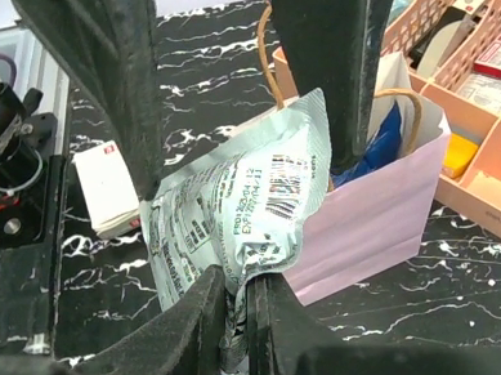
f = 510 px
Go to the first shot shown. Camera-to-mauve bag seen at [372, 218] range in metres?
about 0.392 m

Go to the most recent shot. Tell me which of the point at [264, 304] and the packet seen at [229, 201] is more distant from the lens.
the packet seen at [229, 201]

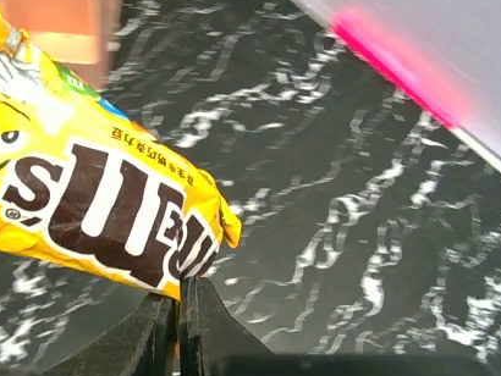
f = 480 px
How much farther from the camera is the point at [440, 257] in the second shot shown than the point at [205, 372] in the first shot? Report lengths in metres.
0.327 m

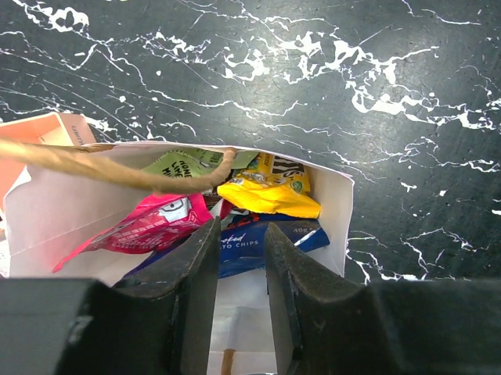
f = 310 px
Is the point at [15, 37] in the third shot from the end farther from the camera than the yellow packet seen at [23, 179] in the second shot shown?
yes

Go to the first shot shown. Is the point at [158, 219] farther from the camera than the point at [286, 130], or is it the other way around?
the point at [158, 219]

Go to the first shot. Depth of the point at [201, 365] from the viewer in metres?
about 0.098 m

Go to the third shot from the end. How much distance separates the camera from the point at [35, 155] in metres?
about 0.621 m

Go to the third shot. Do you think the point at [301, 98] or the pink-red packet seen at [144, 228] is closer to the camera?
the pink-red packet seen at [144, 228]

